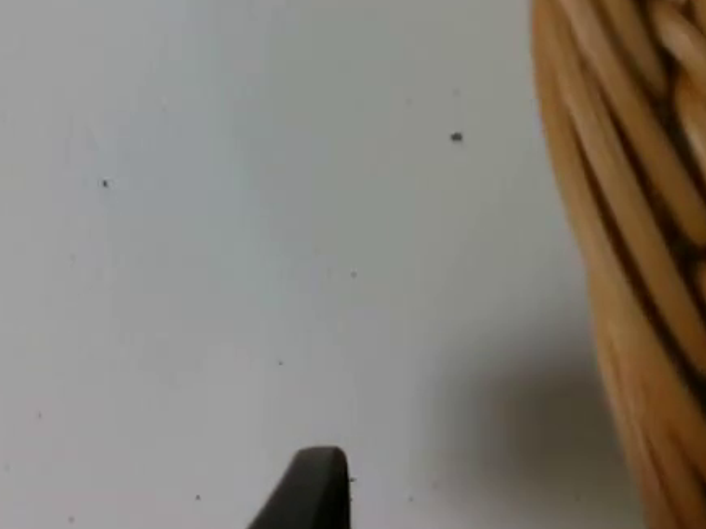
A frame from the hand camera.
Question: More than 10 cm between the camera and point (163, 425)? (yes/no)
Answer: Yes.

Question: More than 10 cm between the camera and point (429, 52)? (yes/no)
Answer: Yes.

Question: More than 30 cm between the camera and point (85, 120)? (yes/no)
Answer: No.

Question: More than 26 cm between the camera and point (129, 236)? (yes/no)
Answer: No.

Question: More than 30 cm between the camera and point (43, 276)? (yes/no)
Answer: No.

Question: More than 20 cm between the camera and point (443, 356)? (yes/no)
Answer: No.

